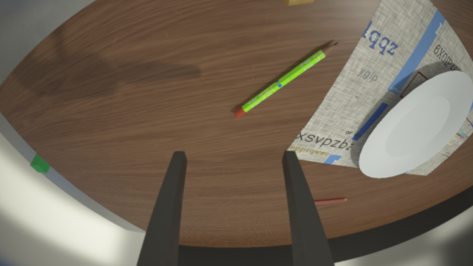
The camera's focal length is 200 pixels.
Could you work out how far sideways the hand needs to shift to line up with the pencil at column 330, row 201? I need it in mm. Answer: Right by 209 millimetres
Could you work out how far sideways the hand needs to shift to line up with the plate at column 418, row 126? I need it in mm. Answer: Right by 279 millimetres
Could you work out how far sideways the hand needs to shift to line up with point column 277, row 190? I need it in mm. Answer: Right by 78 millimetres
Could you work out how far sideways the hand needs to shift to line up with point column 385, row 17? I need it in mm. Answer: Right by 135 millimetres
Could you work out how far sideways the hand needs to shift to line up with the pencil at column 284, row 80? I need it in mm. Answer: Right by 46 millimetres
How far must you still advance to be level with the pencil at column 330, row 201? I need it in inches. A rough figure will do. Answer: Roughly 3 inches
